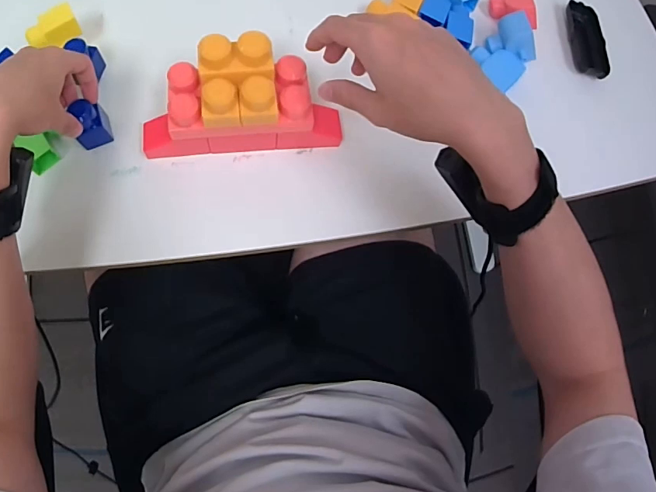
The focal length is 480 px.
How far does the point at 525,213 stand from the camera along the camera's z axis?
0.30 metres

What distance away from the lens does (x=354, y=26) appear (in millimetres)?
303

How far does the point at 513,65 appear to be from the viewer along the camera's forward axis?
0.50 metres

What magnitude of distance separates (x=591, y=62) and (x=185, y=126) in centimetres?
53.9

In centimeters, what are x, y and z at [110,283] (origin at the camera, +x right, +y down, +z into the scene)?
(-25.1, 4.9, 51.8)

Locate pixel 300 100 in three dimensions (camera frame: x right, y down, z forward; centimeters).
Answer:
(-2.1, -12.4, 39.5)

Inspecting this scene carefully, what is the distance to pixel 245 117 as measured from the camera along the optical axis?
388mm

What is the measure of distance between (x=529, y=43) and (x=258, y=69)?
0.33m

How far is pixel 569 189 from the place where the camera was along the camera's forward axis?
0.55m

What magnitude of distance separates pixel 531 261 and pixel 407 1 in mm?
330

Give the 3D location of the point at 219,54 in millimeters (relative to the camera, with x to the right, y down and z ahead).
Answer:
(-84, -155, 357)

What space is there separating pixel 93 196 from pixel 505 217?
36.6 cm

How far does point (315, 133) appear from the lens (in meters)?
0.45

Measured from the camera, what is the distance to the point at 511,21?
0.48 meters

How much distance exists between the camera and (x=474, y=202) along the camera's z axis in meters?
0.34

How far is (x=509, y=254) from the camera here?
0.34 m
